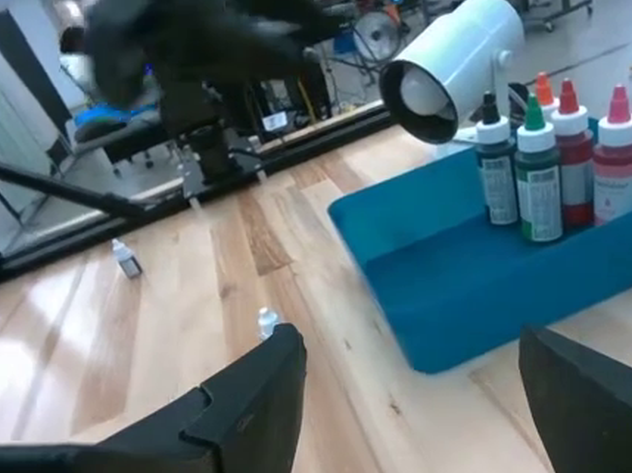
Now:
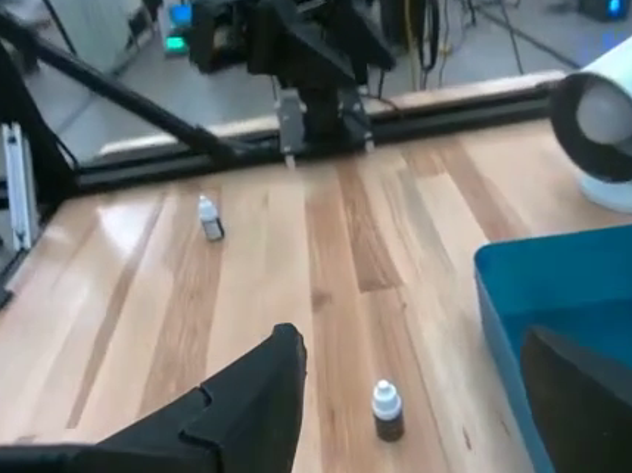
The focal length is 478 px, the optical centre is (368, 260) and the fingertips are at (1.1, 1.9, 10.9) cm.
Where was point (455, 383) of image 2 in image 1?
[338, 313]
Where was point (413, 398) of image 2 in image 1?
[304, 332]
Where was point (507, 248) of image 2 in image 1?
[355, 198]
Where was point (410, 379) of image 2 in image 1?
[301, 320]
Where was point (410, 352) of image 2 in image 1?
[301, 303]
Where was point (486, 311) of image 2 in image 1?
[348, 251]
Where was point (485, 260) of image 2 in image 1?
[339, 211]
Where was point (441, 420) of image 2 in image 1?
[326, 339]
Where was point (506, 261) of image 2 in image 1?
[358, 209]
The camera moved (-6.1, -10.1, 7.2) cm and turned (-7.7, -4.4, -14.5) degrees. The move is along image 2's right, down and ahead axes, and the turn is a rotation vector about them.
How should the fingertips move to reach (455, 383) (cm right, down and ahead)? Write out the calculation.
Match in image 1: (338, 313)
Lens distortion: small
With the camera's turn undone = (338, 313) rotated by (7.7, 4.4, 14.5) degrees = (370, 245)
Disparity in y = 245 - 383 = -138 px
Pixels from centre = 245 - 260 = -15 px
Depth = (focal length * move down - pixels from centre * move ahead) / disparity = (478 * (-10.1) - (-15) * 7.2) / (-138) = (-4827.8 - (-108)) / (-138) = -4719.8 / (-138) = 34.2 cm
Right of the camera = (x - centre x) * depth / focal length = (455 - 368) * 34.2 / 478 = 6.2 cm
Down from the camera = (y - centre y) * depth / focal length = (383 - 260) * 34.2 / 478 = 8.8 cm
Offset = (right, down, depth) - fingertips = (6.2, 8.8, 34.2) - (1.1, 1.9, 10.9) = (5.1, 6.9, 23.3) cm
Between the fingers? no
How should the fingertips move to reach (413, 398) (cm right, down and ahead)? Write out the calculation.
Match in image 1: (304, 332)
Lens distortion: small
With the camera's turn undone = (304, 332) rotated by (7.7, 4.4, 14.5) degrees = (333, 254)
Disparity in y = 254 - 398 = -144 px
Pixels from centre = 254 - 260 = -6 px
Depth = (focal length * move down - pixels from centre * move ahead) / disparity = (478 * (-10.1) - (-6) * 7.2) / (-144) = (-4827.8 - (-43.2)) / (-144) = -4784.6 / (-144) = 33.2 cm
Right of the camera = (x - centre x) * depth / focal length = (413 - 368) * 33.2 / 478 = 3.1 cm
Down from the camera = (y - centre y) * depth / focal length = (398 - 260) * 33.2 / 478 = 9.6 cm
Offset = (right, down, depth) - fingertips = (3.1, 9.6, 33.2) - (1.1, 1.9, 10.9) = (2.0, 7.7, 22.3) cm
Between the fingers? no
